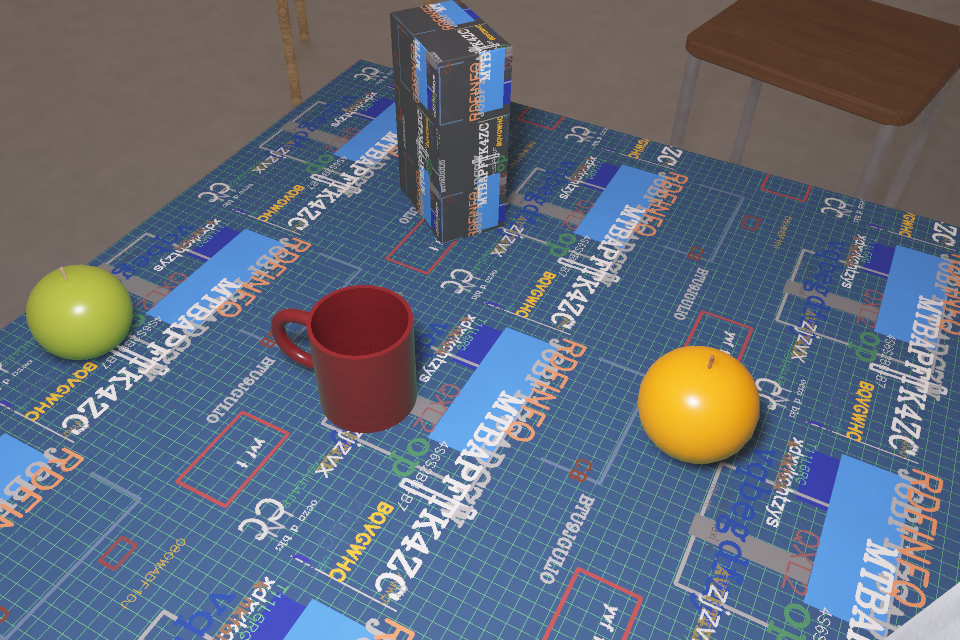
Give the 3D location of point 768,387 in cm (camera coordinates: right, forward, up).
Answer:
(21.2, 61.4, -5.0)

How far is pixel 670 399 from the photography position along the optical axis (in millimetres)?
525

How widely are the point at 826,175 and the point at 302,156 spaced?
5.384 ft

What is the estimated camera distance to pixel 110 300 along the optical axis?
0.595 m

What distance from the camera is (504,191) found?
0.718 meters

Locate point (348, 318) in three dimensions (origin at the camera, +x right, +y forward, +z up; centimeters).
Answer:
(-9.3, 58.9, 0.1)

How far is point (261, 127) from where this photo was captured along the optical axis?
2190mm

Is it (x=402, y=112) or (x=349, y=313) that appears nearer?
(x=349, y=313)

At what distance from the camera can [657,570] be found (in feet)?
1.665

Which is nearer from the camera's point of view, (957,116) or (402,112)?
(402,112)

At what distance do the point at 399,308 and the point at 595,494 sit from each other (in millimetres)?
181

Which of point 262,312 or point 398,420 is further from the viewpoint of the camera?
point 262,312

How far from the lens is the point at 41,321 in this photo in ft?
1.902

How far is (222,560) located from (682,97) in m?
1.413

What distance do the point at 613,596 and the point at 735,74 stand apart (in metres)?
2.234

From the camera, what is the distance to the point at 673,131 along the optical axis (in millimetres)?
1722

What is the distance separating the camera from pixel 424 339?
0.643m

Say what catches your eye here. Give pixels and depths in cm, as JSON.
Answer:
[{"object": "box", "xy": [452, 117], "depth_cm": 64.2}]
